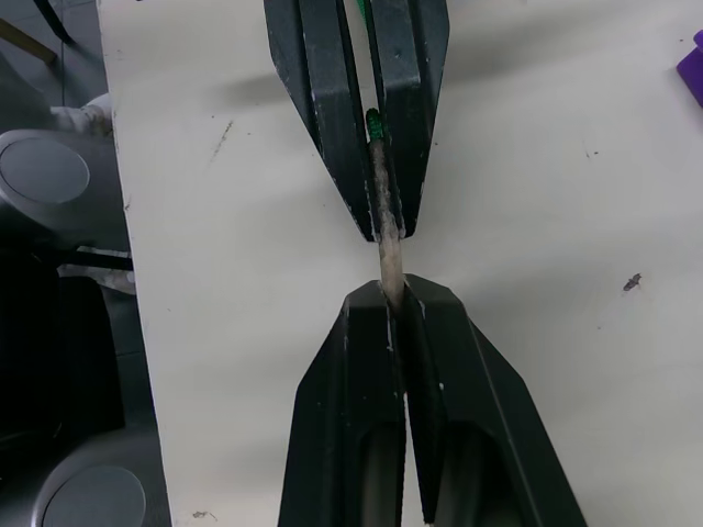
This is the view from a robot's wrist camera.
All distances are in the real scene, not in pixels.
The direct distance between point (303, 211) and point (47, 166) works out to 26.6 centimeters.
Measured from the camera, point (219, 365) is 14.2 centimeters away.
The straight-line distance between point (355, 329) and point (254, 324) is 8.1 centimeters.
Measured in 3D, the distance from point (67, 25) to point (219, 365) is 138.3 centimeters.
The depth at point (47, 166) is 31.1 centimeters.
Point (254, 324) lies at roughly 14.4 centimeters from the camera.
Checking point (67, 25) against point (580, 302), the farther from the camera turns out to be point (67, 25).
